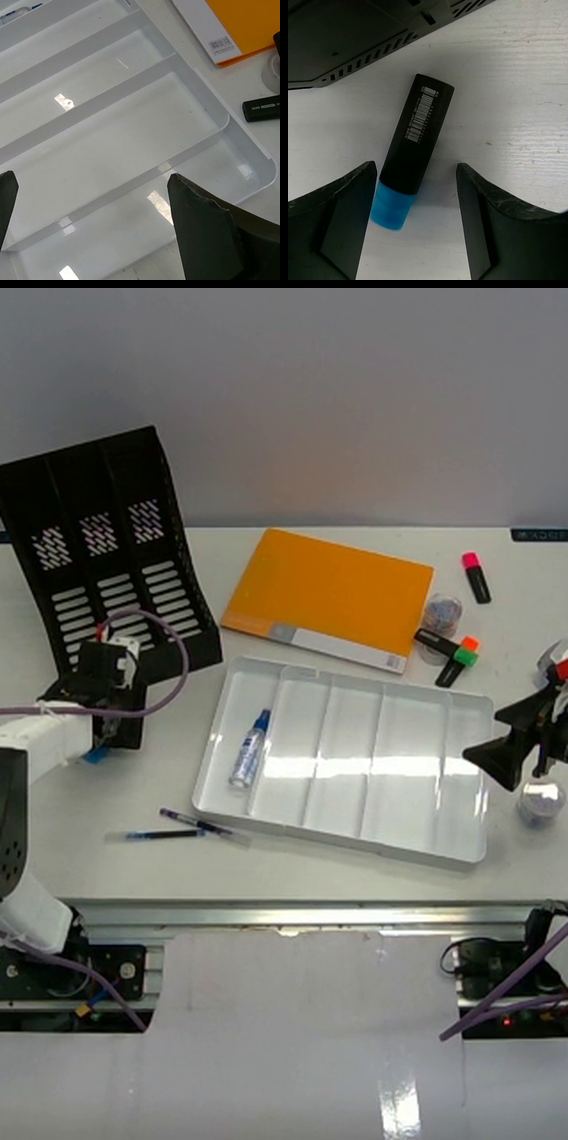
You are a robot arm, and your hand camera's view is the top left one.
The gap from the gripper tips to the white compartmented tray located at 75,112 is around 0.183 m.
